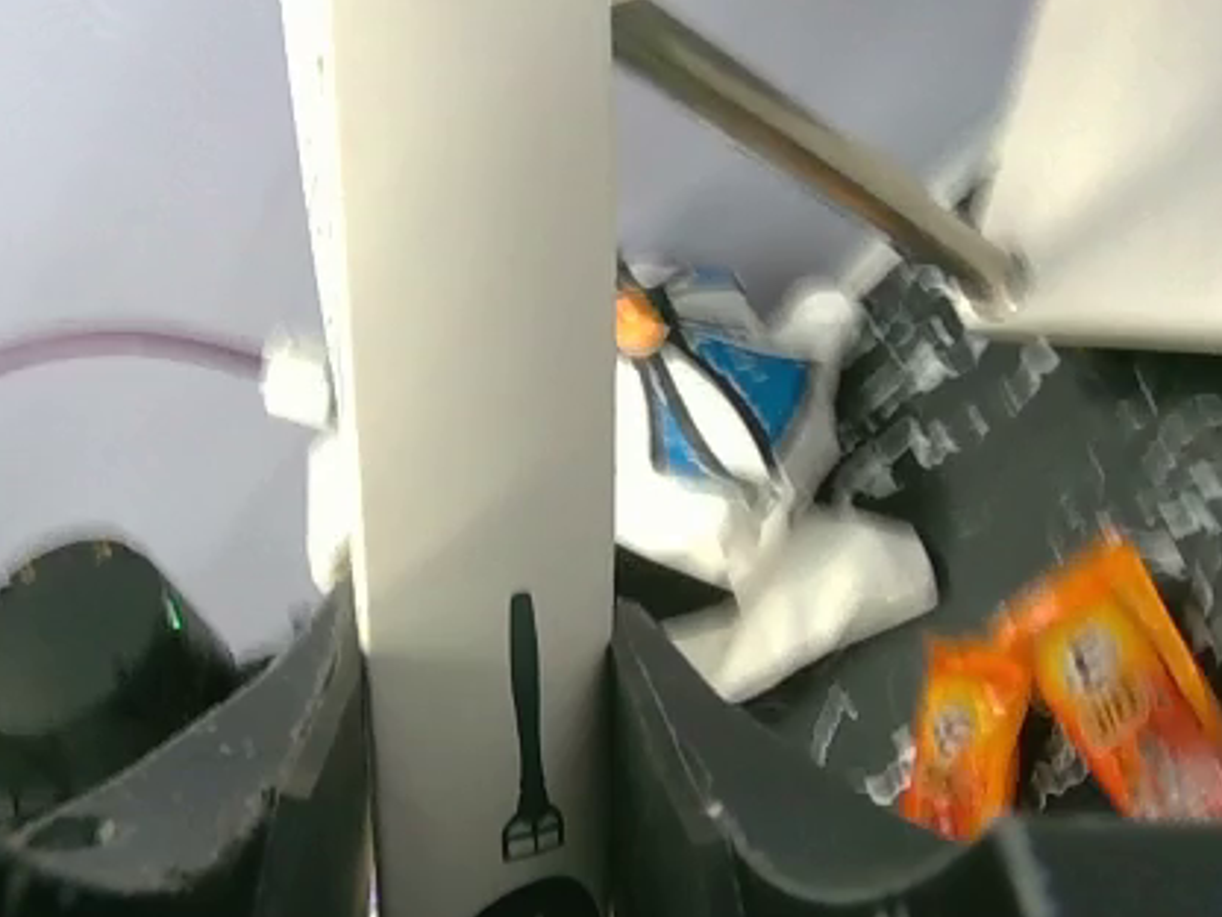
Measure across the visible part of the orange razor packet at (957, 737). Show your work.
Physical size ≈ 4.6 cm
Edges: (916, 730), (1017, 749)
Size in the image = √((1017 - 916)² + (749 - 730)²) = 103 px
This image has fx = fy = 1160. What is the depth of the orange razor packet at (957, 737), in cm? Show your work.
Depth = focal length × physical size / size in the image = 1160 × 4.6 / 103 = 51.8 cm
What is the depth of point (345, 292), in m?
0.111
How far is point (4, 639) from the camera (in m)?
0.293
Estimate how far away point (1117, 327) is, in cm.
45.8
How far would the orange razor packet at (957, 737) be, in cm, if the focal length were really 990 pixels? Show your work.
Depth = focal length × physical size / size in the image = 990 × 4.6 / 103 = 44.2 cm
